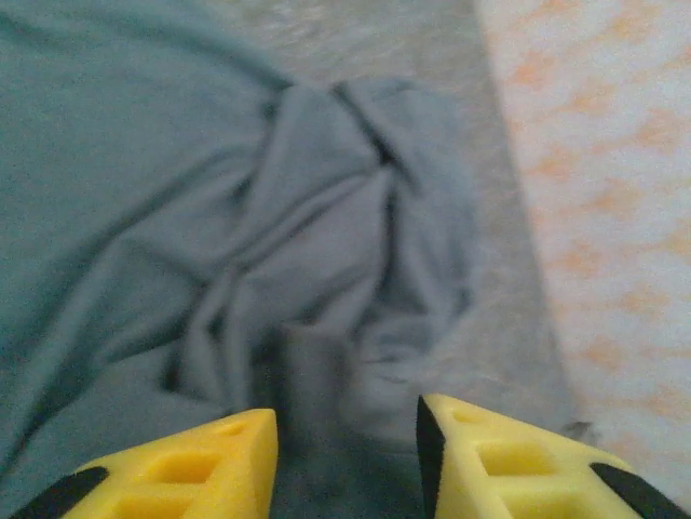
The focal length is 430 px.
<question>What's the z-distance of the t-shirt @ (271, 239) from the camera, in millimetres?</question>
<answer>278 millimetres</answer>
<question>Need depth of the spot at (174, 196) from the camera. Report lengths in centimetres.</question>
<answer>24.1 centimetres</answer>
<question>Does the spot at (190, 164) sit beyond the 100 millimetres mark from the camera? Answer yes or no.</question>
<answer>yes</answer>
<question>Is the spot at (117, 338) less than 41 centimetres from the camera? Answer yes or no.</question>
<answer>yes</answer>
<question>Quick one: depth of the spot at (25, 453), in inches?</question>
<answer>6.8 inches</answer>
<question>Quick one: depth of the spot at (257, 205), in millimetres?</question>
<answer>278 millimetres</answer>
